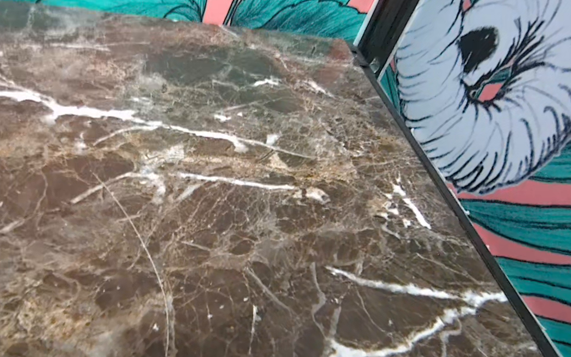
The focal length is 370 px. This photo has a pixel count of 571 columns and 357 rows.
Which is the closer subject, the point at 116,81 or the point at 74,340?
the point at 74,340

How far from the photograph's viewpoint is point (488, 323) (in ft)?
0.79

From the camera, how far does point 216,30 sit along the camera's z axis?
37.7 centimetres

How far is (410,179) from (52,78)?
28.3cm

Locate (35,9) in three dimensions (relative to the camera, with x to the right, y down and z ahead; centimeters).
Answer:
(-22.6, -14.4, 31.1)

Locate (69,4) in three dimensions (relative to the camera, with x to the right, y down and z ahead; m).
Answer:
(-0.224, -0.167, 0.360)

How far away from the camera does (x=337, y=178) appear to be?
0.28m

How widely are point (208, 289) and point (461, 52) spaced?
33.9 cm

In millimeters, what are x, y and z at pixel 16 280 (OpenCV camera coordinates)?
(-132, 47, 156)

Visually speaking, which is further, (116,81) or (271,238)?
(116,81)

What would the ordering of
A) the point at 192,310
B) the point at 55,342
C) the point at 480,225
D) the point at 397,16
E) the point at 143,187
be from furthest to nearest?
the point at 397,16 → the point at 480,225 → the point at 143,187 → the point at 192,310 → the point at 55,342

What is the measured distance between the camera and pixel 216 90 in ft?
1.02

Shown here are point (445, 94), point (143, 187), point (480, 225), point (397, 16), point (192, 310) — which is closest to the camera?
point (192, 310)

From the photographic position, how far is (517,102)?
35.1 centimetres

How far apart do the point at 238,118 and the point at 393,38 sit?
262 millimetres

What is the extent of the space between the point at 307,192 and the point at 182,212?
0.296 feet

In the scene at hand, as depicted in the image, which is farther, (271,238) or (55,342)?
(271,238)

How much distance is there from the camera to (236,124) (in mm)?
289

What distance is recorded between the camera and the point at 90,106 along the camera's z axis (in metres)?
0.25

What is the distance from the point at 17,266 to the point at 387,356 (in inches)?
7.73

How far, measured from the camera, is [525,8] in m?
0.35

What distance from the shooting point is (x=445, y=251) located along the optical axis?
0.881ft

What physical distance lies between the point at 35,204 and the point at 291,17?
356 mm
